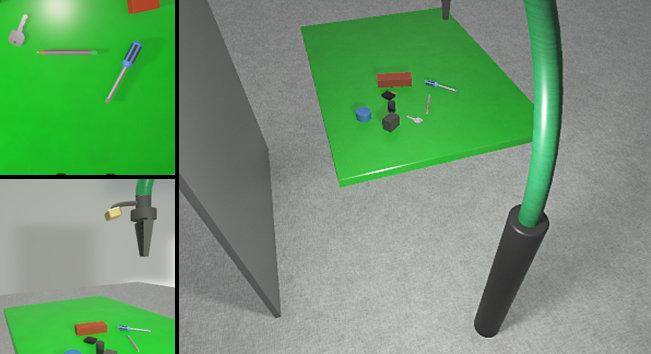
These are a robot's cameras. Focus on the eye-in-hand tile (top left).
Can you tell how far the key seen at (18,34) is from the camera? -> 361 mm
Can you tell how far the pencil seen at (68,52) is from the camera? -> 374 mm
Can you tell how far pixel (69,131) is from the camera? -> 427 mm
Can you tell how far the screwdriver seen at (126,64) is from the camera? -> 382 mm
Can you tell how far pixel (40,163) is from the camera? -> 442 mm
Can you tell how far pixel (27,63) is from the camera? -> 381 mm
